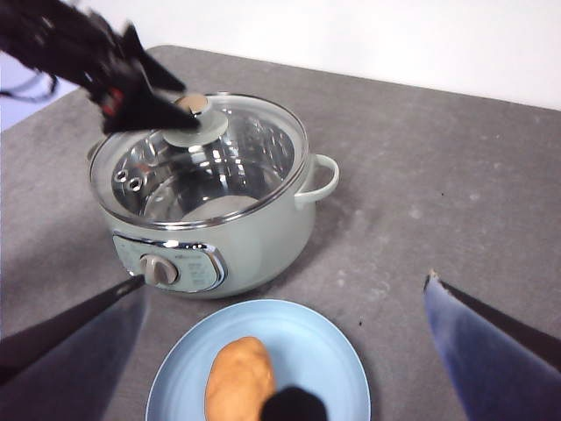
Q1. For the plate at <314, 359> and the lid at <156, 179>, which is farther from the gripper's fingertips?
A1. the lid

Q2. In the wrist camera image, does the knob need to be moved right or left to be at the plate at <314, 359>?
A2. right

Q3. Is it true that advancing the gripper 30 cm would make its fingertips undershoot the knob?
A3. no

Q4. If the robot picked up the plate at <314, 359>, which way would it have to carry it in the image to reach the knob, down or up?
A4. up

